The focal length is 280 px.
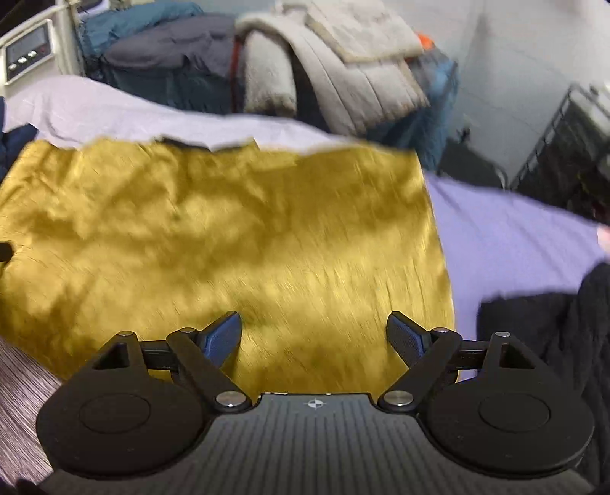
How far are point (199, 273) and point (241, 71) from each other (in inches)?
26.44

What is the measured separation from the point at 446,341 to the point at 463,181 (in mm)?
833

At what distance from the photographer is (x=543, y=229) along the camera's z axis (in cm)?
33.5

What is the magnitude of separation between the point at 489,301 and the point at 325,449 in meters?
0.265

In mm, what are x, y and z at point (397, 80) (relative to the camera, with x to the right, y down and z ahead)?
(181, -358, 508)

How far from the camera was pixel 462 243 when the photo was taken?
0.319 metres

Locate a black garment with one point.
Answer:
[552, 334]

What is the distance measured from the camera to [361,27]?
20.14 inches

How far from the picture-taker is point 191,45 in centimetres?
71.5

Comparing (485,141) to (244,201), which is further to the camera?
(485,141)

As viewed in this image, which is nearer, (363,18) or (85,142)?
(85,142)

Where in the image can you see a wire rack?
(564, 152)

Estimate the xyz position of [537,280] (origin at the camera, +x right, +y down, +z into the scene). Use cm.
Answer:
(29.6, 4.0, 28.6)

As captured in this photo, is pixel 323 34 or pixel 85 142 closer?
pixel 85 142

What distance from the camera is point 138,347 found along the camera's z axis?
2.97 inches

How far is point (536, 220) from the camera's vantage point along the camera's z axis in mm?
346

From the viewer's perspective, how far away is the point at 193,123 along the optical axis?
1.415 feet

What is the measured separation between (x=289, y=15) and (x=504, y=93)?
2.814 ft

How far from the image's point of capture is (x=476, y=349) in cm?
7.9
